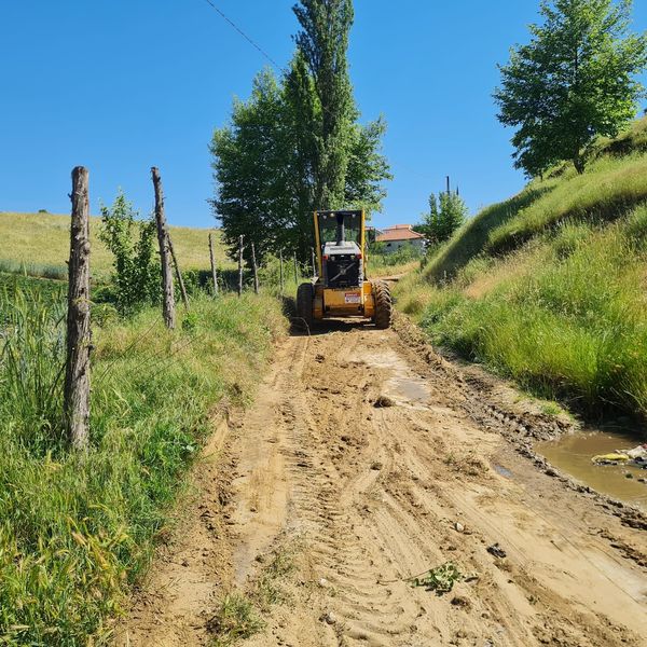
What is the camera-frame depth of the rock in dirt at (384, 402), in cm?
723.0
